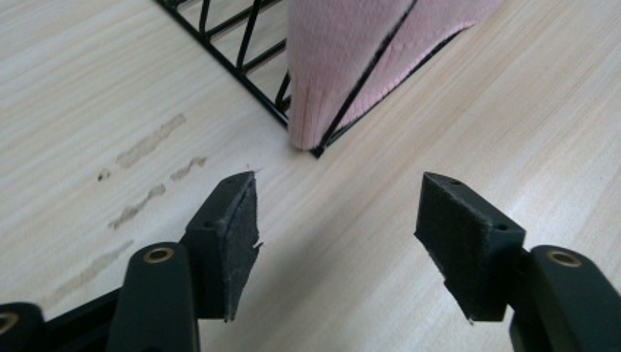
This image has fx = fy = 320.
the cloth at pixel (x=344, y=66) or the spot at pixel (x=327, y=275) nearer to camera cloth at pixel (x=344, y=66)
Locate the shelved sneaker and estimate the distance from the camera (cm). shelved sneaker not found
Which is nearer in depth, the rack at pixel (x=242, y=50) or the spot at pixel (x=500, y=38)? rack at pixel (x=242, y=50)
